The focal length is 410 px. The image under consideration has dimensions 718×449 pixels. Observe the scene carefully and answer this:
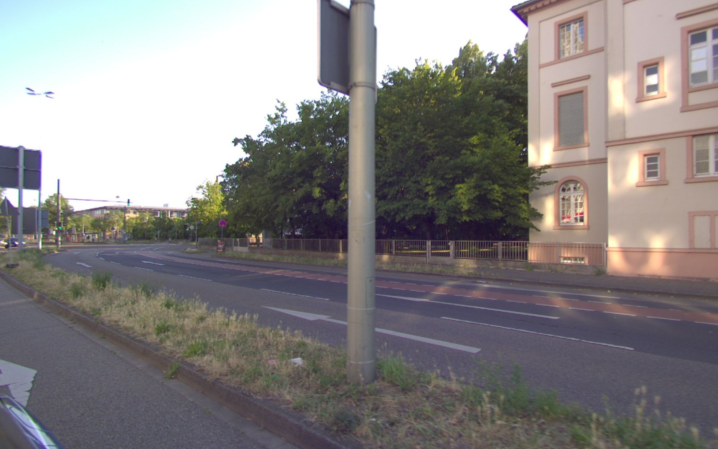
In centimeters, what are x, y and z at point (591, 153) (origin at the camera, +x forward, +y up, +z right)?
(1868, 317, 1069)

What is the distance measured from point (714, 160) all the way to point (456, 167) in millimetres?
9683

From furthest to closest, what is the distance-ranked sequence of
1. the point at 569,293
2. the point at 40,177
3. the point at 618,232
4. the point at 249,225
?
the point at 249,225, the point at 40,177, the point at 618,232, the point at 569,293

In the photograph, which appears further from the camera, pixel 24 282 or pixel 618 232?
pixel 618 232

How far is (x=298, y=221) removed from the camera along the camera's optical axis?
30677 millimetres

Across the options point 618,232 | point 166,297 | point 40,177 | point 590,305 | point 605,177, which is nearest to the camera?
point 590,305

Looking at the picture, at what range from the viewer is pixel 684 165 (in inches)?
526

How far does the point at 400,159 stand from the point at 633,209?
9.79m

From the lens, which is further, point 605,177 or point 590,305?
point 605,177

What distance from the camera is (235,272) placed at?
18241 mm

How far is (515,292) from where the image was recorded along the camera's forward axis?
11.5 meters

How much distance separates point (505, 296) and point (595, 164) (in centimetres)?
1137

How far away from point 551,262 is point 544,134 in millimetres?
7079

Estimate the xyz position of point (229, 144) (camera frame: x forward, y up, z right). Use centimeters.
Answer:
(3154, 605, -1003)

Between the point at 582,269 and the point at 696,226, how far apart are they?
368 cm

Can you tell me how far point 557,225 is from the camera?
19.6 m

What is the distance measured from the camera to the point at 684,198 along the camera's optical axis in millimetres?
13374

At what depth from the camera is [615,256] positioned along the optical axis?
1463 cm

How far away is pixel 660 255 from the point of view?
1376 cm

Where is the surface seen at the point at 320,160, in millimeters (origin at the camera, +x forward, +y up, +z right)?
(24037, 3713, -2241)

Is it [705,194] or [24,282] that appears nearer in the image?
[24,282]

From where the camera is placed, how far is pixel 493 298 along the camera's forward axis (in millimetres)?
10021

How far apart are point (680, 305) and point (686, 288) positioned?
10.5 feet
